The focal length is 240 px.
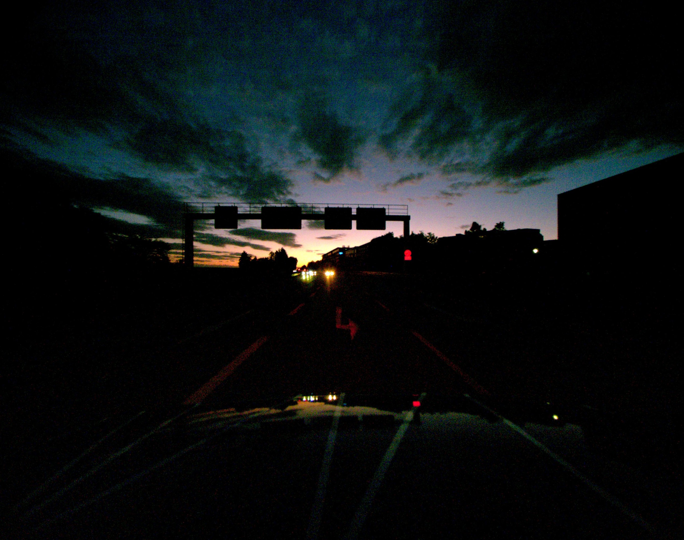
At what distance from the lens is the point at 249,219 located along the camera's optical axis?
23.6 meters

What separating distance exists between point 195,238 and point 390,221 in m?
19.6

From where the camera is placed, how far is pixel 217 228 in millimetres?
23963

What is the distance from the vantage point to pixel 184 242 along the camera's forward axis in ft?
74.8

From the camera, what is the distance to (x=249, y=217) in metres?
23.2

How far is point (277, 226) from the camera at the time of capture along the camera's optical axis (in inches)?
953

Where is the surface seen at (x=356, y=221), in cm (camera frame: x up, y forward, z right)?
(519, 2443, 138)

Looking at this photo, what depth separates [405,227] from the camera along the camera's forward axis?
940 inches

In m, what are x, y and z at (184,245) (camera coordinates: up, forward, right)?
(2.58, 22.86, -15.16)

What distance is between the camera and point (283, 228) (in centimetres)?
2424

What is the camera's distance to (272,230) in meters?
24.1

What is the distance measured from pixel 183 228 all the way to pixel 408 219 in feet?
71.6

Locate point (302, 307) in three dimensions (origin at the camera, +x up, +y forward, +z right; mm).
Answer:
(-1620, 11333, -1940)

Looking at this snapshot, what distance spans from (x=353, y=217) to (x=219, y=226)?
44.0ft

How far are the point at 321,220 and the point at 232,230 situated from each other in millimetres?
8935

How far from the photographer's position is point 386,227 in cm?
2482
